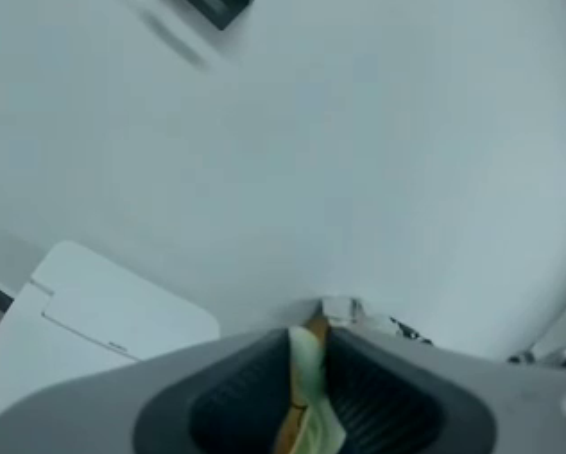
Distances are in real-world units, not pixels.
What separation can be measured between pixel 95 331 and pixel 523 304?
2.129 m

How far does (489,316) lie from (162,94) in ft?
5.904

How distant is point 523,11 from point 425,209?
30.49 inches

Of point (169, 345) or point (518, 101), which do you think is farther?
point (518, 101)

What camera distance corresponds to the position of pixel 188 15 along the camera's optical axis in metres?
0.431

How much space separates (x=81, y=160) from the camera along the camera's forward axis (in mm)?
517

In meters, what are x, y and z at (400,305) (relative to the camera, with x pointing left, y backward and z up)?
(-0.447, -0.976, -0.312)

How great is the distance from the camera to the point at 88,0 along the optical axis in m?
0.367

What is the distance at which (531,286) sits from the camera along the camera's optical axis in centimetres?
128.9

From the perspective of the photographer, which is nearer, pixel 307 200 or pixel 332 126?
pixel 332 126

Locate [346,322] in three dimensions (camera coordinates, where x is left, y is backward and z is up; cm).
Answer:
(-18.9, -79.1, -29.1)

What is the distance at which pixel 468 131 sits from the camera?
2.249 ft

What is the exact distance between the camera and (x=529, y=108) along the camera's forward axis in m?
0.700

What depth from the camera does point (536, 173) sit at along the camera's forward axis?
855 millimetres

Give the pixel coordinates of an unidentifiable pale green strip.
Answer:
(305,440)

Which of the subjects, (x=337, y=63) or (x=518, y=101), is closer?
(x=337, y=63)

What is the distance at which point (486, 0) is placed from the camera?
49.5 centimetres

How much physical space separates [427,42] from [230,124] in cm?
54.4
